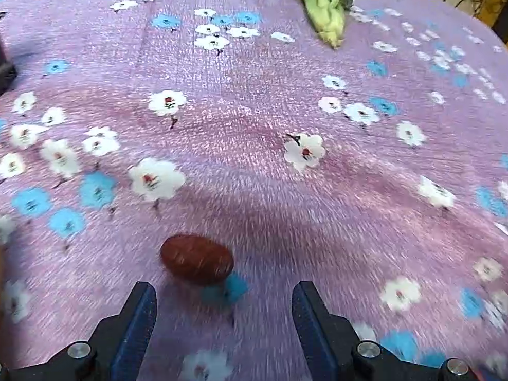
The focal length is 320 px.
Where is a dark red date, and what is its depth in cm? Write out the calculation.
Position in the image: (197, 260)
Edge pixels: (161, 245), (230, 272)
Size in pixels = √((230 − 161)² + (272 − 245)²) = 74 px
Actual size ≈ 3.2 cm
Distance = focal length × actual size ÷ size in pixels = 320 × 3.2 ÷ 74 = 13.8 cm
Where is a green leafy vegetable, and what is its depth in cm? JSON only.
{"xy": [326, 2], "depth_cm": 25.5}
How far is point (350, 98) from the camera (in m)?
0.214
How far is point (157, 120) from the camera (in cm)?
17.5
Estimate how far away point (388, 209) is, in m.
0.161
